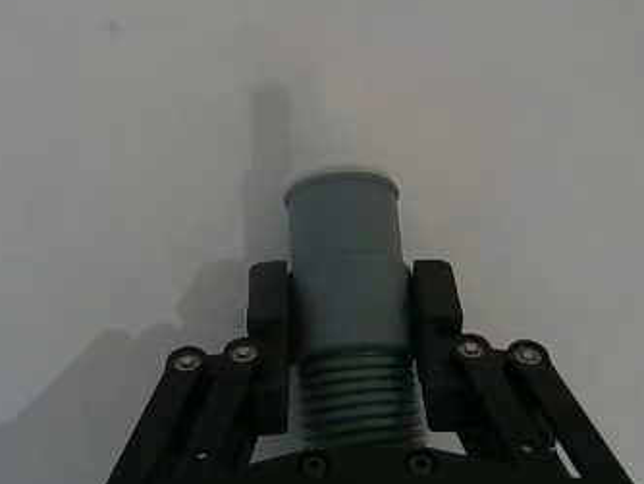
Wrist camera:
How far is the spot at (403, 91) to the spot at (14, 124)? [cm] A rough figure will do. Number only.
10
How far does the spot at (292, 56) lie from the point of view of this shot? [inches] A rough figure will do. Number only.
8
